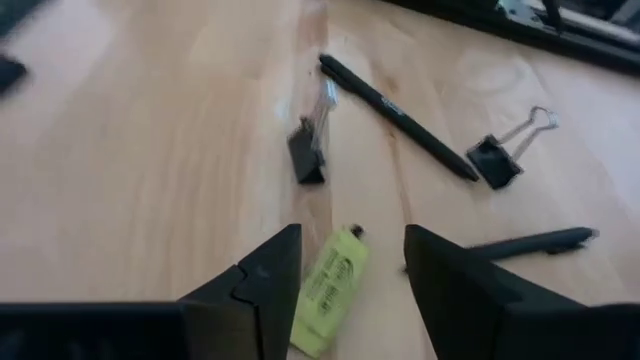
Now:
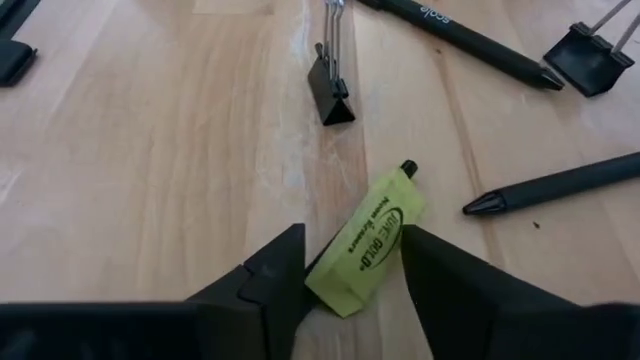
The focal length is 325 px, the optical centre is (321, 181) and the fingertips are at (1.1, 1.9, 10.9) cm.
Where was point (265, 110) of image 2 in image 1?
[249, 162]
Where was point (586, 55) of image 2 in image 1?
[493, 159]
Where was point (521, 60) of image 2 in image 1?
[453, 156]
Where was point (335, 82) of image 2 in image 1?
[314, 152]
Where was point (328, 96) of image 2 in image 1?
[307, 161]
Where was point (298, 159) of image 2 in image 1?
[276, 210]
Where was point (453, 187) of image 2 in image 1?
[395, 248]
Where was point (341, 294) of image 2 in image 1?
[305, 334]
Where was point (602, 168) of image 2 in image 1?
[499, 246]
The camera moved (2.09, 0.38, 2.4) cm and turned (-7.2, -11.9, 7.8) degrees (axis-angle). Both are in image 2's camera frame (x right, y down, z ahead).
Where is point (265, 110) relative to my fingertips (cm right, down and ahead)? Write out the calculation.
In image 1: (249, 162)
Lens distortion: small
Corrected for the turn = (249, 162) rotated by (7.2, 11.9, -7.8) degrees = (312, 127)
Parallax in x = 312 - 265 = 47 px
Pixels from centre = 312 - 321 = -9 px
Depth = (focal length * move right - pixels from centre * move ahead) / parallax = (325 * 2.09 - (-9) * 2.4) / 47 = (679.25 - (-21.6)) / 47 = 700.85 / 47 = 14.9 cm
Right of the camera = (x - centre x) * depth / focal length = (265 - 321) * 14.9 / 325 = -2.6 cm
Down from the camera = (y - centre y) * depth / focal length = (110 - 181) * 14.9 / 325 = -3.3 cm
Offset = (right, down, depth) - fingertips = (-2.6, -3.3, 14.9) - (1.1, 1.9, 10.9) = (-3.7, -5.2, 4.0) cm
Is that point where the fingertips would close? no
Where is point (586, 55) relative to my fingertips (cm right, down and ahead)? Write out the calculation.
In image 1: (493, 159)
Lens distortion: small
Corrected for the turn = (493, 159) rotated by (7.2, 11.9, -7.8) degrees = (588, 78)
Parallax in y = 78 - 55 = 23 px
Pixels from centre = 78 - 181 = -103 px
Depth = (focal length * move down - pixels from centre * move ahead) / parallax = (325 * 0.38 - (-103) * 2.4) / 23 = (123.5 - (-247.2)) / 23 = 370.7 / 23 = 16.1 cm
Right of the camera: about 13.3 cm
Down from the camera: about -6.3 cm
Offset = (right, down, depth) - fingertips = (13.3, -6.3, 16.1) - (1.1, 1.9, 10.9) = (12.2, -8.2, 5.2) cm
Is that point where the fingertips would close? no
